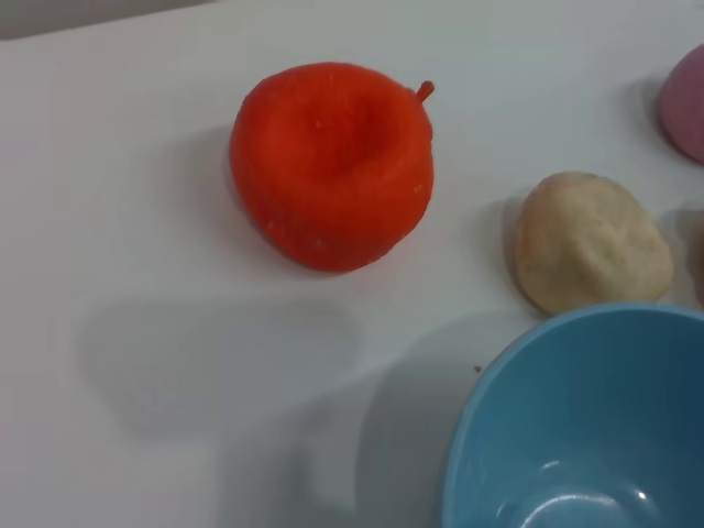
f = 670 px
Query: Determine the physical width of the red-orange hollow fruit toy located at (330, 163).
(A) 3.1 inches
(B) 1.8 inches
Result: (A) 3.1 inches
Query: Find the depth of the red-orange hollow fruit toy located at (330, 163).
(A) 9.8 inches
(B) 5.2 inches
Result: (A) 9.8 inches
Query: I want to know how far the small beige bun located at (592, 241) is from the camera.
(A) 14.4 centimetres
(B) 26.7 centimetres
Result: (B) 26.7 centimetres
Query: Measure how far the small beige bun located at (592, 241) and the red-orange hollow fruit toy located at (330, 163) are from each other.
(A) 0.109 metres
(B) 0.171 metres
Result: (A) 0.109 metres
